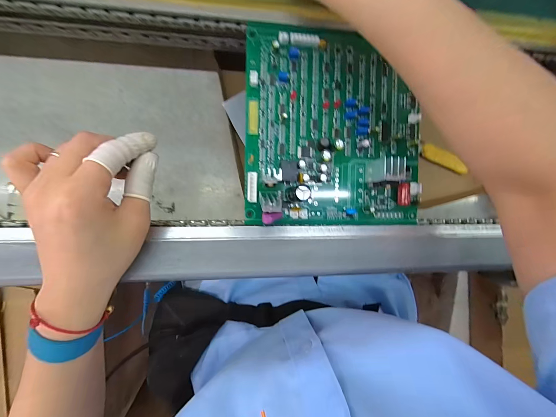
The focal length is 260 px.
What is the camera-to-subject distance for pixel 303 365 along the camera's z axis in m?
0.207

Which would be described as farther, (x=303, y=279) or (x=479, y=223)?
(x=303, y=279)

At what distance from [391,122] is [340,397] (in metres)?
0.244

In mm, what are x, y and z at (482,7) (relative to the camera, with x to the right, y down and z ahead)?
(247, -243, 316)

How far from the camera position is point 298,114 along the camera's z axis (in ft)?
0.834

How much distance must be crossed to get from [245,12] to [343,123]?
0.449 ft

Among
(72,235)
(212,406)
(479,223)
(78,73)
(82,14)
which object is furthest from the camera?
(78,73)

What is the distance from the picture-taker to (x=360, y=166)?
264mm

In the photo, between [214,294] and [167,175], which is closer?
[167,175]

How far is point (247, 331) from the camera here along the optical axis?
1.104 ft

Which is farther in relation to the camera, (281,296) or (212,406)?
(281,296)

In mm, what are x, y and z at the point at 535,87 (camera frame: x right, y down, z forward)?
(162, -76, 165)

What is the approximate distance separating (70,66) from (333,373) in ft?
1.405

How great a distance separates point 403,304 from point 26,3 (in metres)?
0.542

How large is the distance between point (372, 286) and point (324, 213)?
0.194 m

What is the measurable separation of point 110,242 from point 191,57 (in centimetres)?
27.1

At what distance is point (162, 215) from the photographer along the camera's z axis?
0.336m

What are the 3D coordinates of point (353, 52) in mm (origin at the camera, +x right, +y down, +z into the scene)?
(75, -155, 262)

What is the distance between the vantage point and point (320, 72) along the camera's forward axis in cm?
25.7

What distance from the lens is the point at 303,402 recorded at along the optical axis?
0.184m

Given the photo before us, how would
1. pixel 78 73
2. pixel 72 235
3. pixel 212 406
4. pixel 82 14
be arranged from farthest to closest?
pixel 78 73 → pixel 82 14 → pixel 212 406 → pixel 72 235

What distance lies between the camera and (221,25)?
24.8cm

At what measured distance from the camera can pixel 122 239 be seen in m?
0.184
